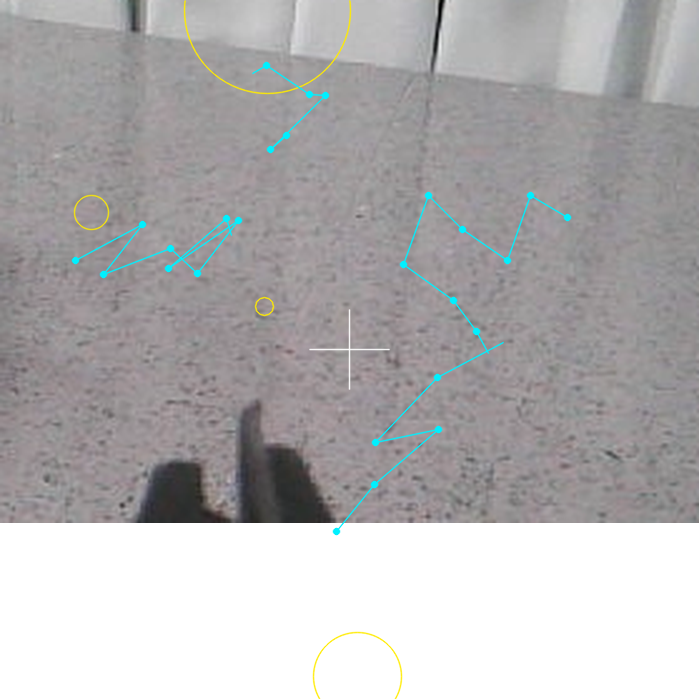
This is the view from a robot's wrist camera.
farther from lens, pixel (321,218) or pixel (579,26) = Pixel (579,26).
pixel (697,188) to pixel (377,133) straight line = 167 mm.
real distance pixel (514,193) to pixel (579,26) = 169 mm.
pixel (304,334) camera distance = 496 mm.
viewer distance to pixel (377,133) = 685 mm.
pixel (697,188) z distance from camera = 654 mm.
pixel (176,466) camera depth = 110 mm.
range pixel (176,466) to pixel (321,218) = 480 mm.
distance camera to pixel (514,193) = 629 mm.
